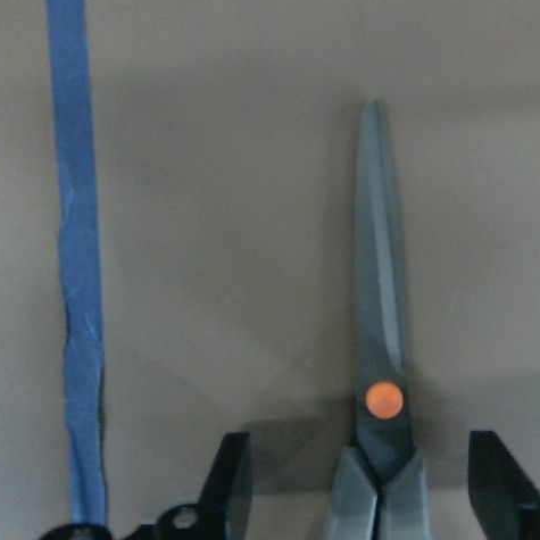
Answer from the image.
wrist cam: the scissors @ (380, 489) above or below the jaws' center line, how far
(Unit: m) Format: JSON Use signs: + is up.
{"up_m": -0.004}
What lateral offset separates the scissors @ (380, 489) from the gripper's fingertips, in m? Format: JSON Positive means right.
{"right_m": 0.006}
